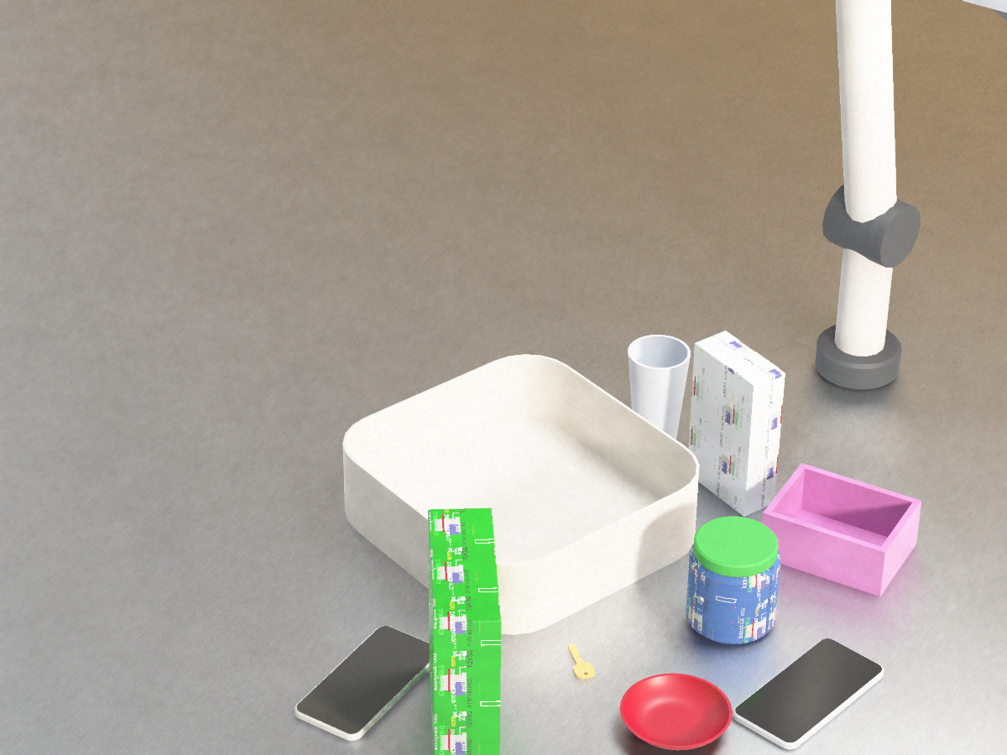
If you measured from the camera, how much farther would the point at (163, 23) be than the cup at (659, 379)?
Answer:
2.9 feet
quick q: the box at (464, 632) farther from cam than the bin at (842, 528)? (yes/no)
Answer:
No
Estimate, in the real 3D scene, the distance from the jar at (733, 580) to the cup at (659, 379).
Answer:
1.1 feet
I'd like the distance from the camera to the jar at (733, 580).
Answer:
8.5 feet
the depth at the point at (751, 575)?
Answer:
8.5 feet
